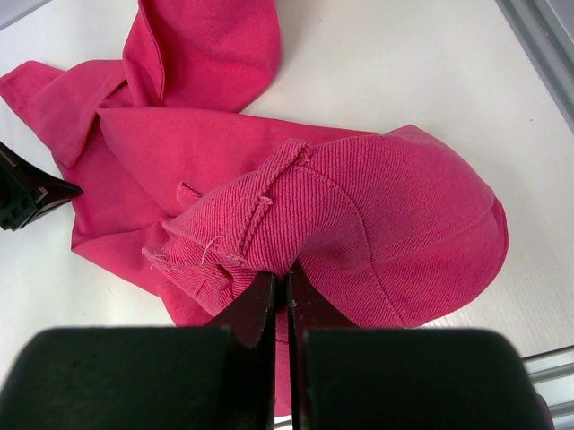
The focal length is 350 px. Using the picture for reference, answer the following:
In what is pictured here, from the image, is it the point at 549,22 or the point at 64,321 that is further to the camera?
the point at 64,321

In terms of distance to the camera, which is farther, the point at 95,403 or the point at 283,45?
the point at 283,45

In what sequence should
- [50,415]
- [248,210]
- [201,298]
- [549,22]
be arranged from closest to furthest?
[50,415]
[248,210]
[201,298]
[549,22]

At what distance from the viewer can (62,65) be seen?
21.14 inches

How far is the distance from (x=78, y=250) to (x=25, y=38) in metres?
0.387

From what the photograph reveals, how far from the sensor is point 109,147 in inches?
18.82

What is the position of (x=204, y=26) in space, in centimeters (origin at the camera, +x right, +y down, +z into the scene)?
(-9.1, -21.3, 39.1)

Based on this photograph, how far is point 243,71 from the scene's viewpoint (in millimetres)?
440

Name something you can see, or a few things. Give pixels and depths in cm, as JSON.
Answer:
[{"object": "trousers", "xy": [359, 206], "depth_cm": 13.9}]

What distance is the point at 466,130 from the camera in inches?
14.49

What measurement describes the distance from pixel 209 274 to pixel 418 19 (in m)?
0.406

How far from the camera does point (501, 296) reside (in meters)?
0.335

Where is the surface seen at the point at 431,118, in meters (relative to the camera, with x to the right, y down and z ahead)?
(0.159, -0.106, 0.379)

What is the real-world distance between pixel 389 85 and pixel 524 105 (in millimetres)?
138

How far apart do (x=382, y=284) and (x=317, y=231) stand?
5.1 centimetres

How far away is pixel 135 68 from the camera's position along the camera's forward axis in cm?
42.8

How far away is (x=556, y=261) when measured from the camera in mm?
328

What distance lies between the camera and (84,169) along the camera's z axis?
0.488 metres
